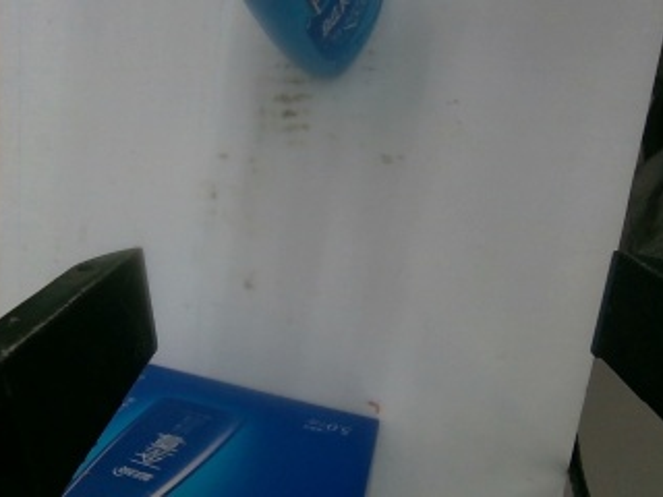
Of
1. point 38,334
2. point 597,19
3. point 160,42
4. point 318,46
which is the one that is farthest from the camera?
point 160,42

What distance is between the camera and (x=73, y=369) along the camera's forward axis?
0.071 meters

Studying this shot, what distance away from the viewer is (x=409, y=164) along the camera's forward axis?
32.1 cm

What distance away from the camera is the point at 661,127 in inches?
17.73

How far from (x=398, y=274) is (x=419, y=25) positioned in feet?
0.572

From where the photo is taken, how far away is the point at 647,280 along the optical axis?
0.076m

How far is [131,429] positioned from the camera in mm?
290

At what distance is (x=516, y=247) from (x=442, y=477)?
184mm

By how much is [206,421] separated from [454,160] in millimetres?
252

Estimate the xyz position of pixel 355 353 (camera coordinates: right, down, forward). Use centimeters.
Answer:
(1.8, 8.0, 34.5)

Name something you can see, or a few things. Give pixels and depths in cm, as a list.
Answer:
- box [231, 444]: 29.2 cm

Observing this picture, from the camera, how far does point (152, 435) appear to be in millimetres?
287

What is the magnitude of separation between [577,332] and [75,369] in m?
0.323

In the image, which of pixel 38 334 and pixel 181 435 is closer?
pixel 38 334

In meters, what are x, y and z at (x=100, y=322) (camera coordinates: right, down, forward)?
(-0.040, 0.013, 0.078)

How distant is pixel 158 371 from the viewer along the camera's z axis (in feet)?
1.212

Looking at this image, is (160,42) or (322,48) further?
(160,42)

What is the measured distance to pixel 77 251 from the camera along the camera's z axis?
0.384 meters
